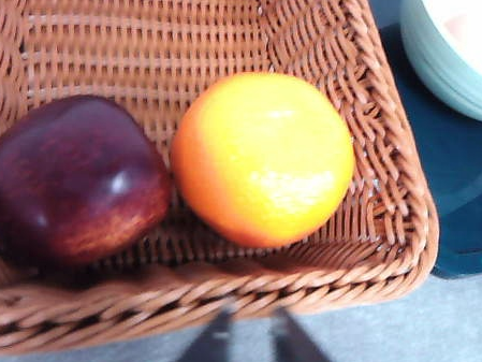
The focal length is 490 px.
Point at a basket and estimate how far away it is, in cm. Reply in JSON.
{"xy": [15, 28], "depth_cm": 23.2}
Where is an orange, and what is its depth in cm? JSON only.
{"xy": [261, 157], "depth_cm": 18.4}
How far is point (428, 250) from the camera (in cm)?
19.9
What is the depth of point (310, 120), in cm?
19.4
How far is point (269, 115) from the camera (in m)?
0.191
